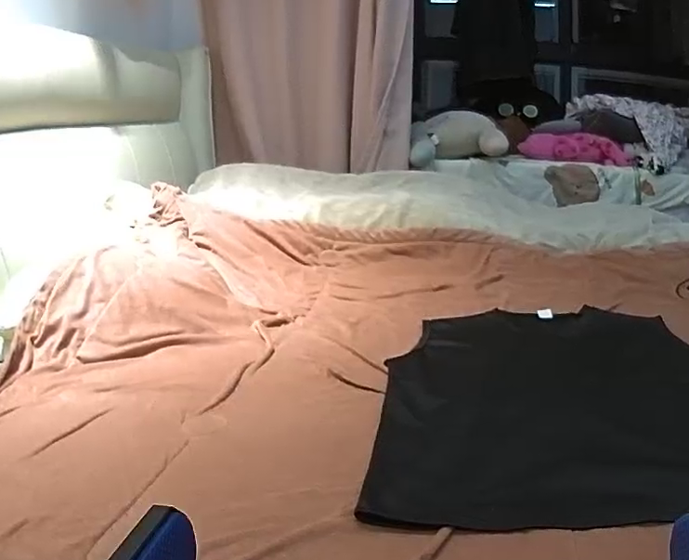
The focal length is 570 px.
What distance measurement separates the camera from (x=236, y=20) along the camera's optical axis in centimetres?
114.0

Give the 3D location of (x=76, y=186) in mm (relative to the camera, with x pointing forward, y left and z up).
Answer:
(1233, 635, 229)

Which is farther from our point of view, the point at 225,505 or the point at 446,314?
the point at 446,314

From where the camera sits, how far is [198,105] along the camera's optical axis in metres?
1.89

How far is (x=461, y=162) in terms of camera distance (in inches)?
75.88

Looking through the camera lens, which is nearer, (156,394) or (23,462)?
(23,462)

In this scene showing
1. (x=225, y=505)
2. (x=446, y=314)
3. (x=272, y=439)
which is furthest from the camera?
(x=446, y=314)

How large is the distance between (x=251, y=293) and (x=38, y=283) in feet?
1.39

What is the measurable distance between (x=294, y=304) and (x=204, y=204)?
1.412 ft

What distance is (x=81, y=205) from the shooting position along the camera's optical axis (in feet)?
4.08

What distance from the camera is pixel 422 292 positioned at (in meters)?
1.14

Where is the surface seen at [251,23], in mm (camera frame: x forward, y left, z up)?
(1142, 215, 554)

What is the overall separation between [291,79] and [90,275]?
62.1cm

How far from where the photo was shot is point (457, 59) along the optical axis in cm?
219.8

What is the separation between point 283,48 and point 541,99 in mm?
1508

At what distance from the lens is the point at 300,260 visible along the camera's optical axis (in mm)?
1296

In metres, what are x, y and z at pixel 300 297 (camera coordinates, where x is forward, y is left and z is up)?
(1.139, 0.088, -0.034)

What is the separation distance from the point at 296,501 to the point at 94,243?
77.2cm

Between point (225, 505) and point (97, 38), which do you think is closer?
point (225, 505)

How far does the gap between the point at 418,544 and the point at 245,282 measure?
81.7 centimetres

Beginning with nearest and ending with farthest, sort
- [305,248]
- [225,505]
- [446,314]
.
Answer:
[225,505], [446,314], [305,248]

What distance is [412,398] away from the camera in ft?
2.12

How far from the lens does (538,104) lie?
2299 millimetres
